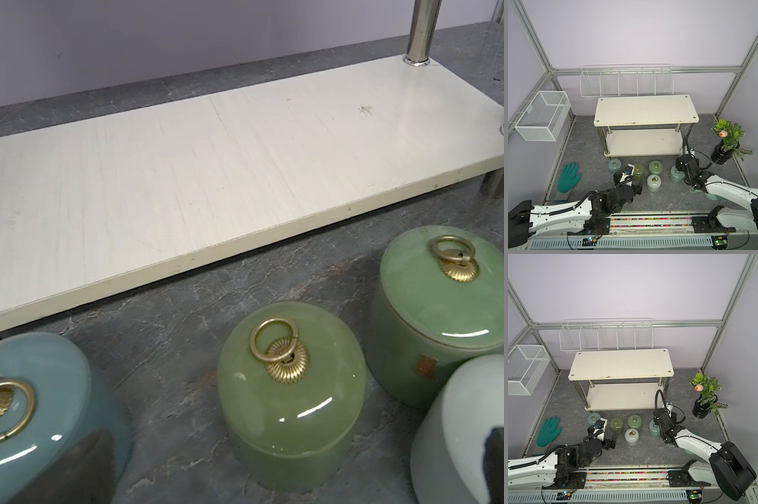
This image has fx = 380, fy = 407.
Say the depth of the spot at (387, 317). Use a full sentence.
The spot at (387, 317) has a depth from the camera of 8.3 inches.

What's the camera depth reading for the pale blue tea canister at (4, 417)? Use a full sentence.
Relative to the camera, the pale blue tea canister at (4, 417) sits at a depth of 7.1 inches.

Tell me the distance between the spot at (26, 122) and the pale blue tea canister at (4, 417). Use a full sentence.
The 3D distance between the spot at (26, 122) and the pale blue tea canister at (4, 417) comes to 17.4 inches.

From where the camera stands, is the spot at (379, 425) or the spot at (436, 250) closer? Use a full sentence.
Of the spot at (379, 425) and the spot at (436, 250), the one in front from the camera's view is the spot at (436, 250).

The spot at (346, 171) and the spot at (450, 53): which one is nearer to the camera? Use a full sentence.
Between the spot at (450, 53) and the spot at (346, 171), the nearer to the camera turns out to be the spot at (346, 171).

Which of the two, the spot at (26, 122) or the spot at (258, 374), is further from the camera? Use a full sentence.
Depth comparison of the spot at (26, 122) and the spot at (258, 374): the farther is the spot at (26, 122).

